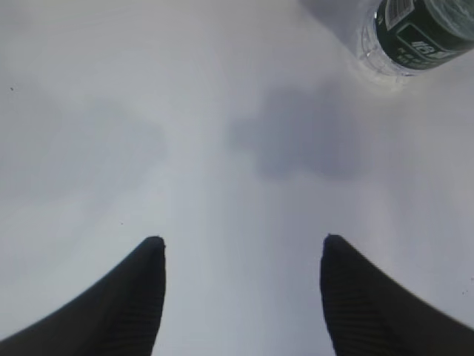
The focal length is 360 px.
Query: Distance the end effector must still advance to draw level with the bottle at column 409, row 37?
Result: 125 millimetres.
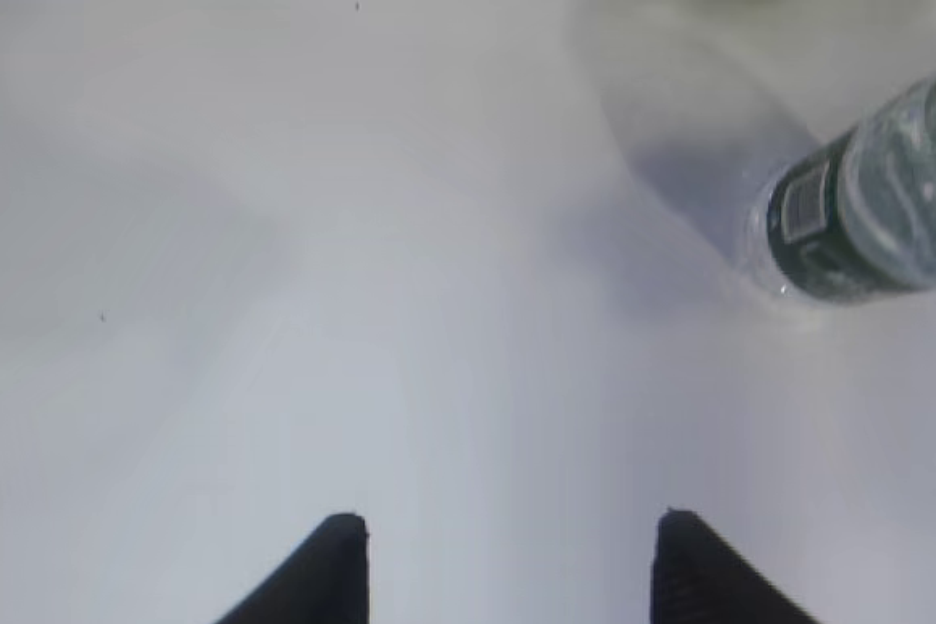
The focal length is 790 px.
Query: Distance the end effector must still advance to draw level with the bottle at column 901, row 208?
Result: 113 millimetres.
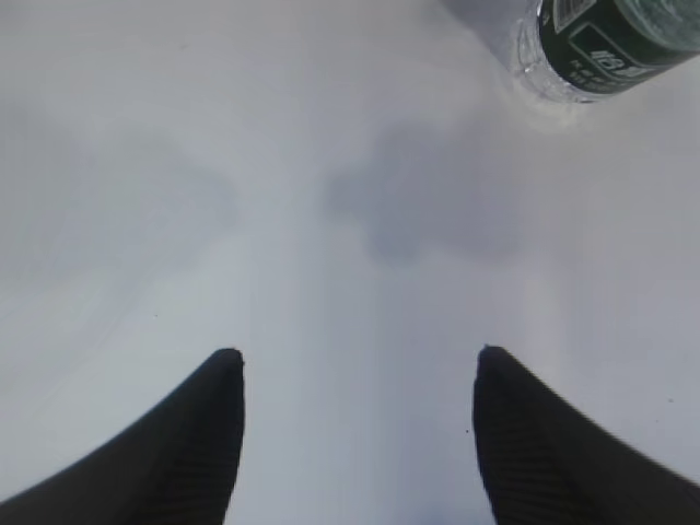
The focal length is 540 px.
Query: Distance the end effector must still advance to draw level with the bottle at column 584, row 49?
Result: 128 millimetres.
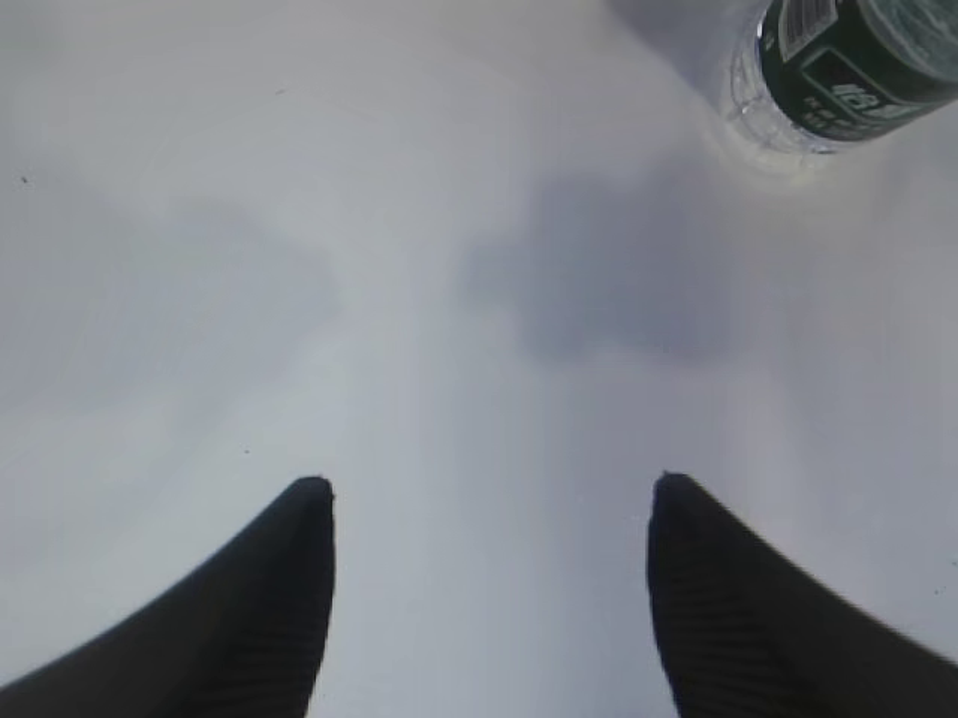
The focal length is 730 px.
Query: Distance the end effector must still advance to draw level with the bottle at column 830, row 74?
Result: 123 millimetres.
